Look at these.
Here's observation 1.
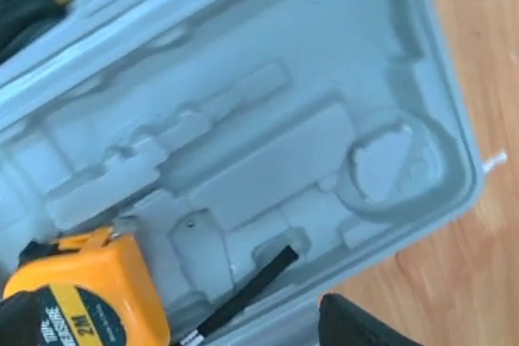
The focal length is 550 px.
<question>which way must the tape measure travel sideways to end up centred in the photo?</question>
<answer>right</answer>
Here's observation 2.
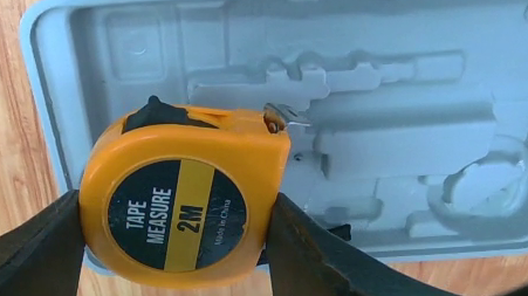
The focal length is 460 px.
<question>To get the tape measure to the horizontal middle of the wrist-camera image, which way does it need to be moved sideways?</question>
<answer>right</answer>
